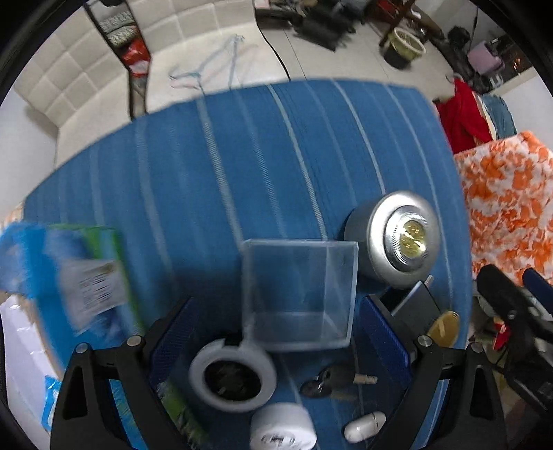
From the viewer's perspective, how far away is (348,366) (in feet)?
0.56

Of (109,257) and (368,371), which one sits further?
(368,371)

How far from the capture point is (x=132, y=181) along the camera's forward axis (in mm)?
157

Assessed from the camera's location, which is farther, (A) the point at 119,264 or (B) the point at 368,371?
(B) the point at 368,371

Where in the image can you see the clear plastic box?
(299, 291)

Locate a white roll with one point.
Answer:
(283,431)

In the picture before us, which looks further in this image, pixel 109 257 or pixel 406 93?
pixel 406 93

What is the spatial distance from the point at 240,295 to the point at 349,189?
0.13m

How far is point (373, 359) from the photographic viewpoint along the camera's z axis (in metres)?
0.17

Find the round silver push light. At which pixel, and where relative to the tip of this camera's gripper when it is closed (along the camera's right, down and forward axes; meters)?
(397, 239), offset (0.080, -0.032, -0.006)

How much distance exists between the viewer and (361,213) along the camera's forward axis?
0.478 feet

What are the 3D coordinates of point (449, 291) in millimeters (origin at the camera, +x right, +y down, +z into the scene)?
(200, 65, 181)

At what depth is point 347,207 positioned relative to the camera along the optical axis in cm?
17.1

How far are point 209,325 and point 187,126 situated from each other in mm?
175

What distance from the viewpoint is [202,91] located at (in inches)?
17.90

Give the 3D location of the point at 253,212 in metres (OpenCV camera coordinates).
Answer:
(-0.019, -0.018, 0.165)

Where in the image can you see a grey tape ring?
[232,379]

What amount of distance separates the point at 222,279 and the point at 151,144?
0.14m

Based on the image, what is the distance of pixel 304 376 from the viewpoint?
0.17 m

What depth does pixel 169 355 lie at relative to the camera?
0.245 feet

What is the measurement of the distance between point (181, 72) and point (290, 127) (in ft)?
1.89

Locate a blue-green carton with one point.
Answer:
(83, 277)

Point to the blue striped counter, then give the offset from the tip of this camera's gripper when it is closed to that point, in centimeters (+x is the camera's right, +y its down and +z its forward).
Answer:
(214, 166), offset (-5.1, -9.1, 3.2)
